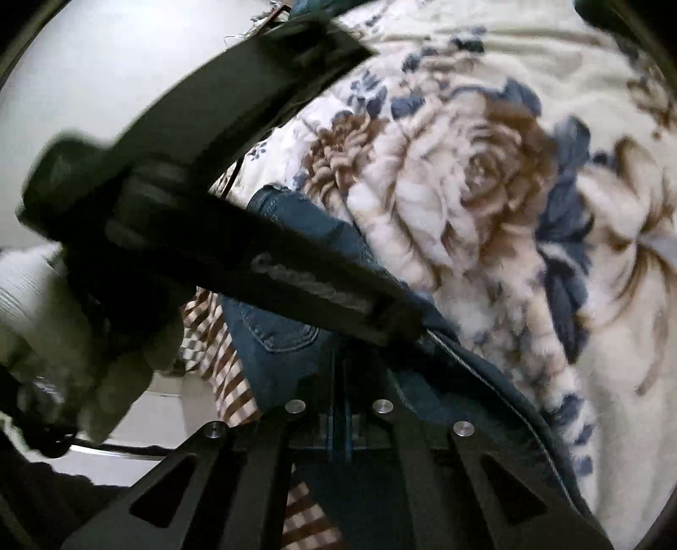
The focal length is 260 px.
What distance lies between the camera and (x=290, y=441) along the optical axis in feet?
0.26

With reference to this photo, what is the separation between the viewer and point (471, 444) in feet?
0.21

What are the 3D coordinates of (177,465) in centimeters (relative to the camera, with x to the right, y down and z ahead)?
(-5.0, 5.6, 5.6)

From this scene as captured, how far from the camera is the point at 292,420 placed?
0.08m

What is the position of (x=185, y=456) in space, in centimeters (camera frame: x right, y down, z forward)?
(-5.0, 5.6, 6.0)

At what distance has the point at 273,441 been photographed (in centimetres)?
7.4

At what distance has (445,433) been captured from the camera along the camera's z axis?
7.2 centimetres

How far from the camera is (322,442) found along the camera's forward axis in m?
0.08

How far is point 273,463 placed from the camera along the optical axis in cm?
6.5

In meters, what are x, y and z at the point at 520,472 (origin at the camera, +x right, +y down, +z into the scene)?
(0.052, 0.053, 0.046)

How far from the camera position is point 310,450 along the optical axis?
0.07m

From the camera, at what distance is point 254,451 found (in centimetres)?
6.9
